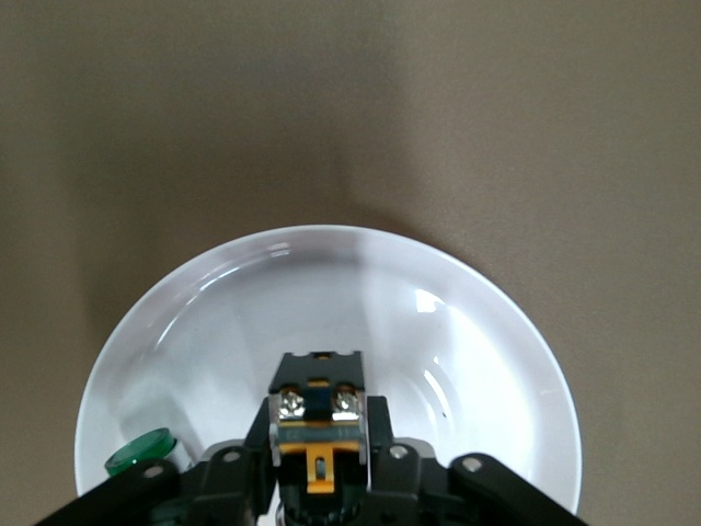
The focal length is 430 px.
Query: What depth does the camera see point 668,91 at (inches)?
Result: 6.1 inches
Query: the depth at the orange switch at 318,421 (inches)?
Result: 4.8 inches
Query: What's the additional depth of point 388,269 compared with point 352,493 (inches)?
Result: 1.1 inches
